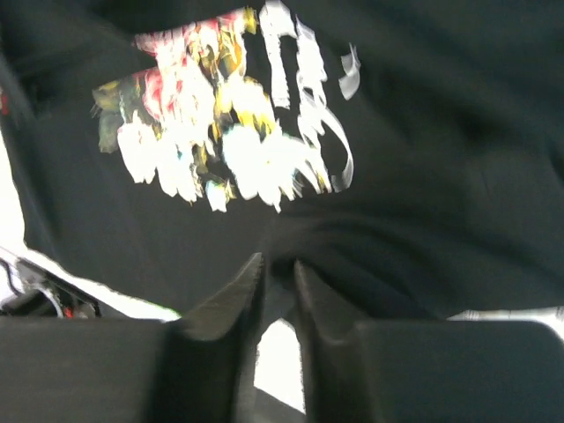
The black cloth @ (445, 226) lies ahead of the gripper tips, along the gripper axis, by 4.5 centimetres.
Centering the tool tip on the black cloth calls for a sideways translation of 9.7 centimetres to the right.
